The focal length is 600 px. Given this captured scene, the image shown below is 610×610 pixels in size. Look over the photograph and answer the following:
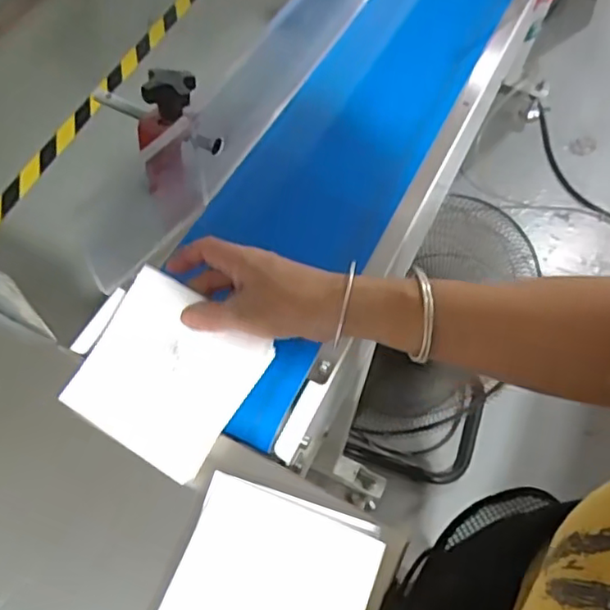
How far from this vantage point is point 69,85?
211.1cm

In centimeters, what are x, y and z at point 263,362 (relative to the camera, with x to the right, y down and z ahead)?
(-3.2, 4.4, 45.6)

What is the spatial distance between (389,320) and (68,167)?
1310 mm

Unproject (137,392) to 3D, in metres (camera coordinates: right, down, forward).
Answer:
(-0.124, 0.065, 0.443)

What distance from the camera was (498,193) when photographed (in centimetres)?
168.7

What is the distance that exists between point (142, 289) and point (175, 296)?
0.086 ft

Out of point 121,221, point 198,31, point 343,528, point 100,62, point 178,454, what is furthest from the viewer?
point 100,62

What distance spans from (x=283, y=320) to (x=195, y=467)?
12.5 centimetres

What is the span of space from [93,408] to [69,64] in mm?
2029

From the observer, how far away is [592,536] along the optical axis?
8.86 inches

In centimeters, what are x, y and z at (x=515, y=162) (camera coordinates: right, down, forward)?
(60.7, -41.0, 172.9)

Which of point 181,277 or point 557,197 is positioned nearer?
point 181,277

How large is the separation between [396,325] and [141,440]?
0.201 meters

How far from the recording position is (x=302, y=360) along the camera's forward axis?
0.463 m

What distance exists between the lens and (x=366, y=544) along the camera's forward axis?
36.9 cm

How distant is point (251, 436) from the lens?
460 millimetres

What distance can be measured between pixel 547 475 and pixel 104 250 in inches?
47.01

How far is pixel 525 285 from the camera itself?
0.377m

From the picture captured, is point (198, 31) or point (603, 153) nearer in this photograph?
point (603, 153)

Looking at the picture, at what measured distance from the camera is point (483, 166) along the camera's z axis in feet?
5.564

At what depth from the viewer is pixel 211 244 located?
448 mm

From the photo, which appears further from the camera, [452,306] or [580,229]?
[580,229]

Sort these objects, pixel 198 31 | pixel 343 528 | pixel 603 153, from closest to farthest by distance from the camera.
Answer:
pixel 343 528
pixel 603 153
pixel 198 31
